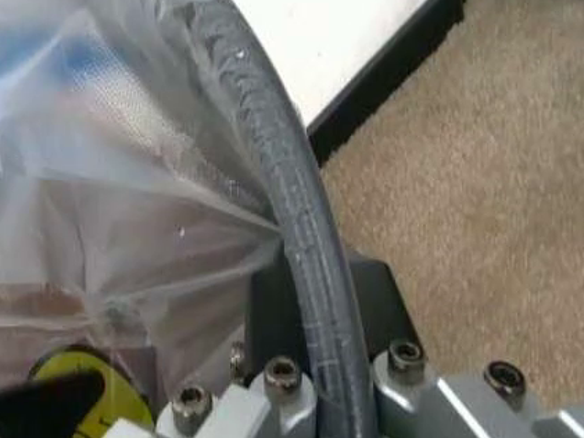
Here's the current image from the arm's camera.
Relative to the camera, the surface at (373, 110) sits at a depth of 57.0 cm.
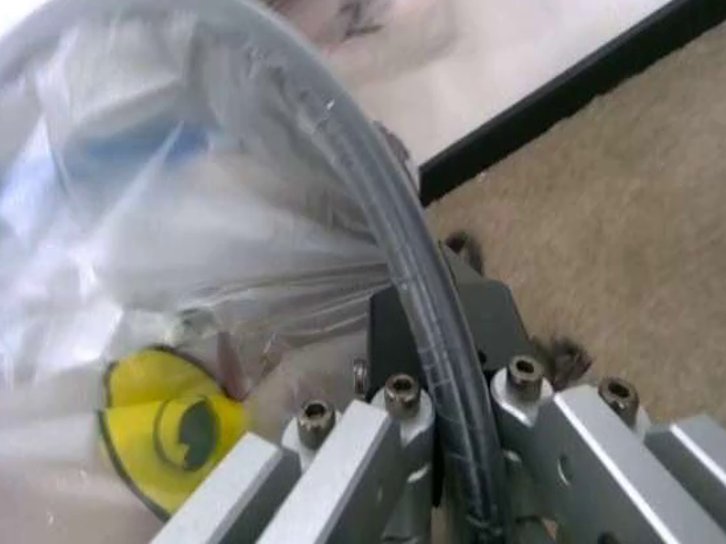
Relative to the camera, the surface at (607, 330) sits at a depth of 40.2 cm.
